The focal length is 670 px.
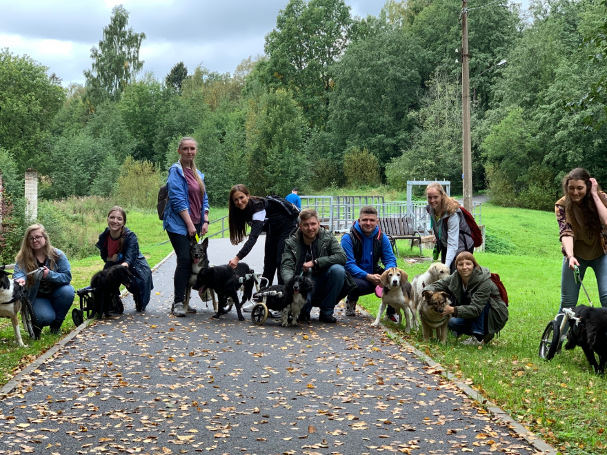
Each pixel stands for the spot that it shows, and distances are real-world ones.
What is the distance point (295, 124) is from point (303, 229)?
4864 centimetres

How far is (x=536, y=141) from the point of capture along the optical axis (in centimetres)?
4796

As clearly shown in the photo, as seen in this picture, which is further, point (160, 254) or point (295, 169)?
point (295, 169)

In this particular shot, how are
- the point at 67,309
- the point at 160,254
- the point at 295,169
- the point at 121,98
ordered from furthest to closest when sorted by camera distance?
the point at 121,98 > the point at 295,169 > the point at 160,254 > the point at 67,309

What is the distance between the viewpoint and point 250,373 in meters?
6.62

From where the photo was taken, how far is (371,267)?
962 cm

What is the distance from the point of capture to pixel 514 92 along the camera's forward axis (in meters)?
54.2

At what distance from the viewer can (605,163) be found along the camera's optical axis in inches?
1856

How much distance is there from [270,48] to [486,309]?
64438mm

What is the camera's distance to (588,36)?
9.69m

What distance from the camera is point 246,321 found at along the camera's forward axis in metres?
9.40

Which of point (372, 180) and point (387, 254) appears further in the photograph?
point (372, 180)

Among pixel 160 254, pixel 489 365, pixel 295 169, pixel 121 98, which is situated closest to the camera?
pixel 489 365

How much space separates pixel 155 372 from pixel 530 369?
3.76m

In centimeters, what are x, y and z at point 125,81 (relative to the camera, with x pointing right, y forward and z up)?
(-1928, 7264, 1577)

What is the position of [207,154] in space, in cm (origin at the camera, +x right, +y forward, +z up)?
(-836, 5887, 642)

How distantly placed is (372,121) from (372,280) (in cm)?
5640

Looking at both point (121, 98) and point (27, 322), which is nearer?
point (27, 322)

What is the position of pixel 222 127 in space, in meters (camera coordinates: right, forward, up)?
(-7.86, 65.28, 9.65)

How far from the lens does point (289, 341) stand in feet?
26.8

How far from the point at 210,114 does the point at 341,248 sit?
6063 centimetres

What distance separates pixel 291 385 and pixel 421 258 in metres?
13.5

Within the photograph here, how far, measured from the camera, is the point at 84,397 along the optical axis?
5.76 metres
